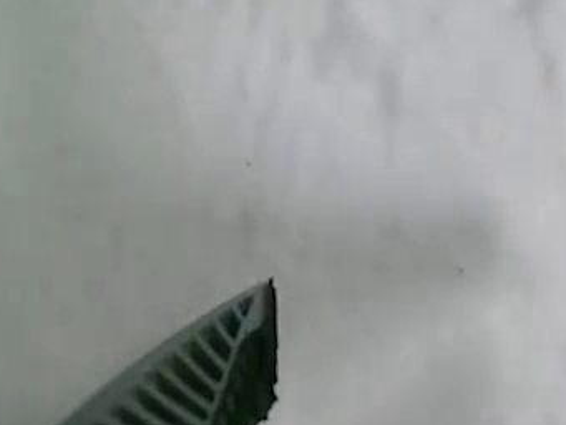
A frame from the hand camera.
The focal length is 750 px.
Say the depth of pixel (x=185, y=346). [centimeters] 10.7
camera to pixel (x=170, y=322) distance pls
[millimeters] 150
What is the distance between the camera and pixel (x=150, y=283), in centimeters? 15.1
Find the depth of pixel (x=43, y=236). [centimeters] 15.5
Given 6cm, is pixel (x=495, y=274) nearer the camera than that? no
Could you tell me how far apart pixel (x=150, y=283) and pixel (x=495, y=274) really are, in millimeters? 66
